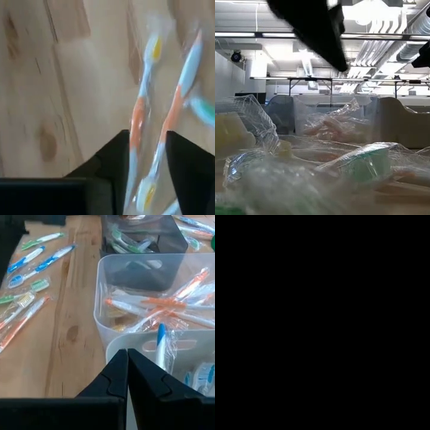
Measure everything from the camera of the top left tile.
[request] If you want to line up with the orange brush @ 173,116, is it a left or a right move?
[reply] Right, that's it.
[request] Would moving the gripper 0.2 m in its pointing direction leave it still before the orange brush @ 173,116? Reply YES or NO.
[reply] NO
